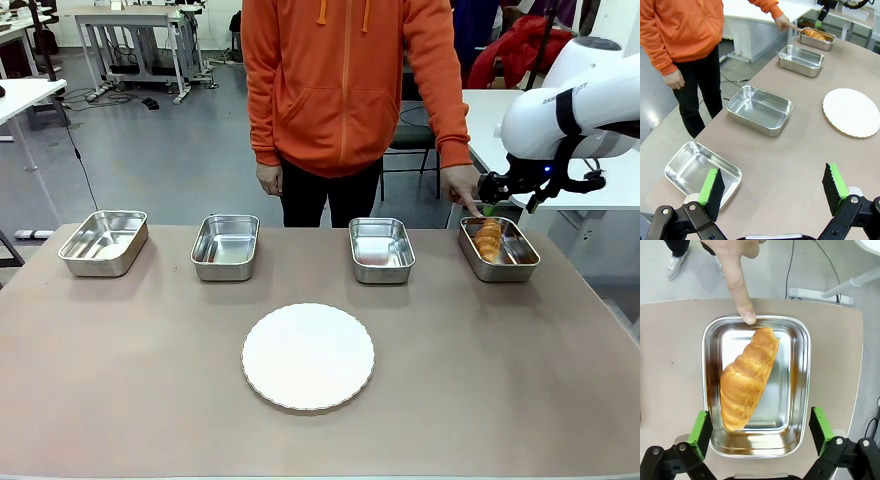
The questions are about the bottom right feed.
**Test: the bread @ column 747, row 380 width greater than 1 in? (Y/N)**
Y

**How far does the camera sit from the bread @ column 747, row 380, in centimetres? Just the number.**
19.3

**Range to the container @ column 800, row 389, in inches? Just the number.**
9.0

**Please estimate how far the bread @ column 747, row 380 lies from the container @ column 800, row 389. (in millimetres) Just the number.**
79

